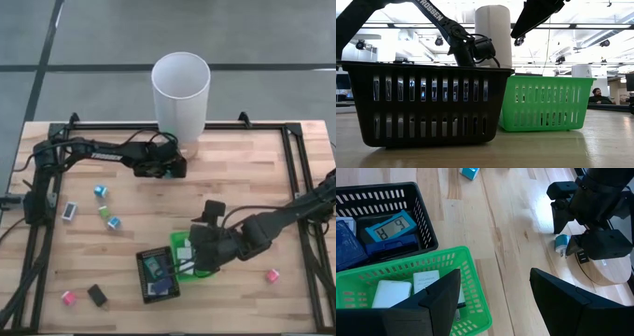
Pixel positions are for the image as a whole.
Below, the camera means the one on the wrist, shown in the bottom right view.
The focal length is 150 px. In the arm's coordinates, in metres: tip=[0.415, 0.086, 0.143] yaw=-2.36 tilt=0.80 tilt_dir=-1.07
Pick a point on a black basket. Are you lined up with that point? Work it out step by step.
Black basket: pixel (382, 194)
Going straight down, the gripper lands at: (468, 296)
Offset right in the image ≈ -0.135 m
Offset up in the image ≈ 0.134 m
Image right, in the arm's axes = (cos(yaw), sin(yaw)) = (cos(-2.36), sin(-2.36)) = (-0.710, -0.704)
Image up, in the arm's axes = (-sin(yaw), cos(yaw)) = (0.704, -0.710)
Move = offset right · image right + offset up · image up = -0.135 · (-0.710, -0.704) + 0.134 · (0.704, -0.710) = (0.190, 0.000) m
Target = tip + move = (0.415, 0.086) + (0.190, 0.000) = (0.605, 0.086) m
Length of the move = √(0.190² + 0.000²) = 0.190 m
Lined up (within 0.02 m)? 0.190 ≥ 0.02, so no
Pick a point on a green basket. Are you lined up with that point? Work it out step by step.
Green basket: pixel (415, 268)
Going straight down, the gripper lands at: (468, 296)
Offset right in the image ≈ -0.075 m
Offset up in the image ≈ 0.032 m
Image right, in the arm's axes = (cos(yaw), sin(yaw)) = (cos(-2.36), sin(-2.36)) = (-0.710, -0.704)
Image up, in the arm's axes = (-sin(yaw), cos(yaw)) = (0.704, -0.710)
Move = offset right · image right + offset up · image up = -0.075 · (-0.710, -0.704) + 0.032 · (0.704, -0.710) = (0.076, 0.030) m
Target = tip + move = (0.415, 0.086) + (0.076, 0.030) = (0.491, 0.116) m
Length of the move = √(0.076² + 0.030²) = 0.082 m
Lined up (within 0.02 m)? 0.082 ≥ 0.02, so no
